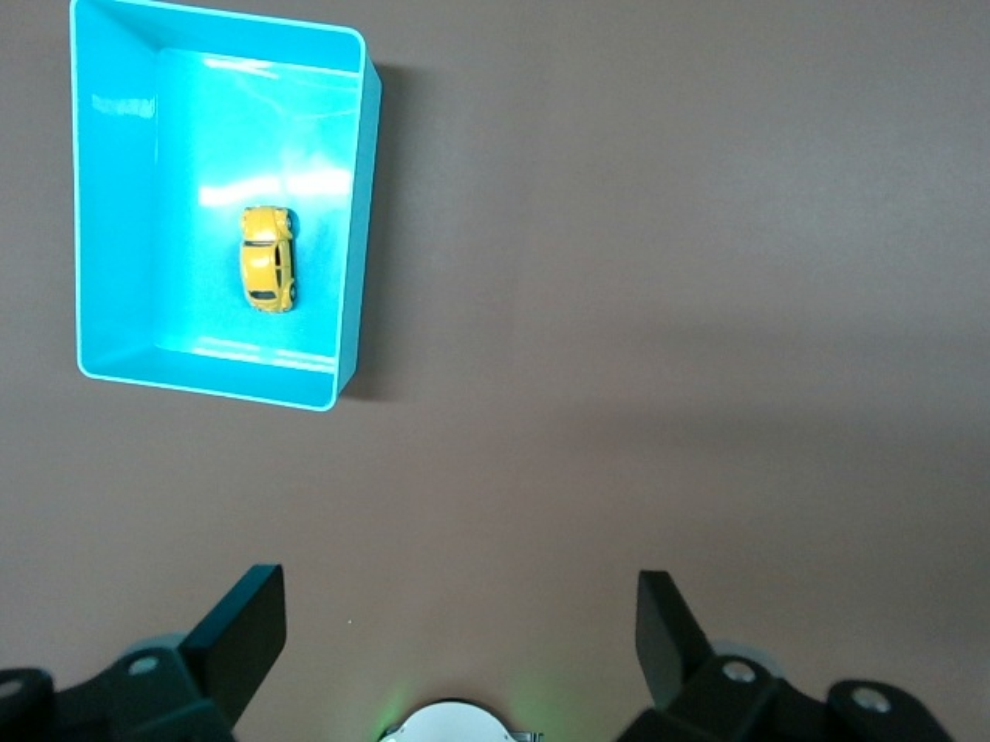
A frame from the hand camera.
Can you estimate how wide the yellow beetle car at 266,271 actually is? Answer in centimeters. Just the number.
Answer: 5
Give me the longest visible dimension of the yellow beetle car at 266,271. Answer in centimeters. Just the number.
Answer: 10
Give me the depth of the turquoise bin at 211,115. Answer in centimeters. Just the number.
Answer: 59
